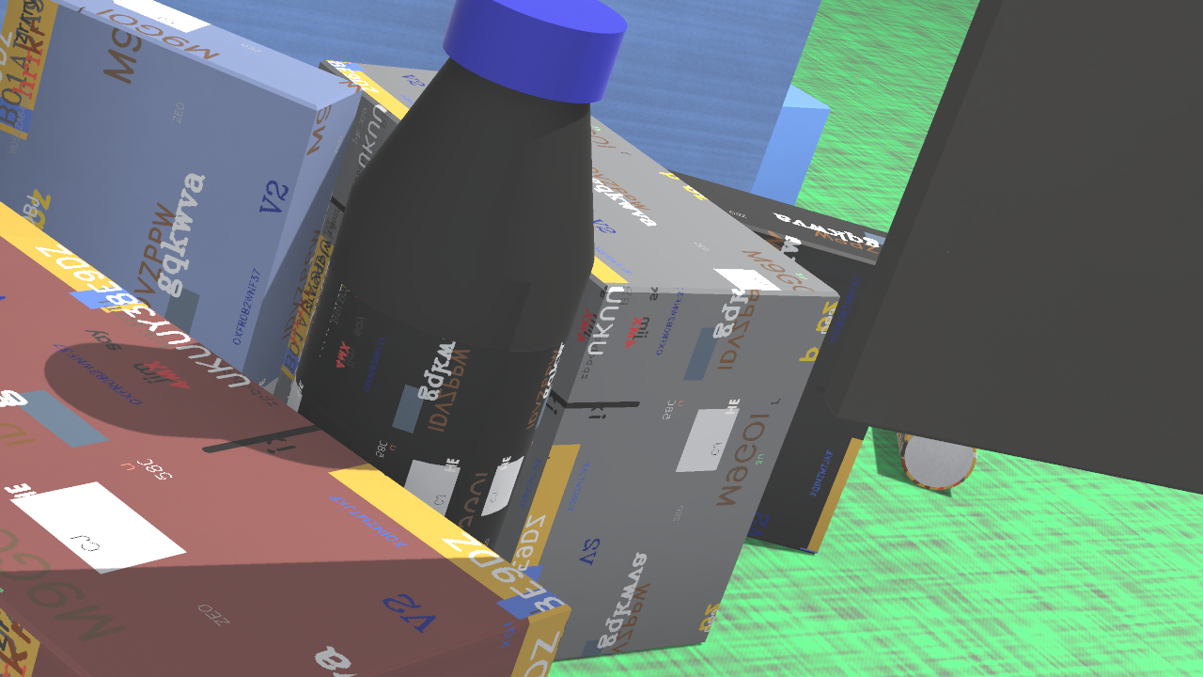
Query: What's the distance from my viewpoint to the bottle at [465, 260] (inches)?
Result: 15.2 inches
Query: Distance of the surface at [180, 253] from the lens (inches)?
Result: 19.0 inches
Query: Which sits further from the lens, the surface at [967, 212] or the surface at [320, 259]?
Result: The surface at [320, 259]
